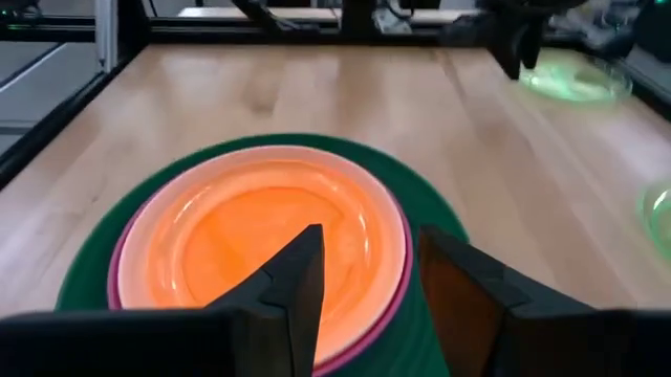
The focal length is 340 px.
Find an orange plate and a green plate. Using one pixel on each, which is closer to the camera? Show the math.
Orange plate: at (226, 214), depth: about 26.0 cm
Green plate: at (404, 355), depth: about 18.9 cm
Comparison: 18.9 < 26.0
Closer to the camera: green plate
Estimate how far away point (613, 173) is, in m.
0.341
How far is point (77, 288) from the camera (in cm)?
20.4
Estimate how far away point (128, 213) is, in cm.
23.9
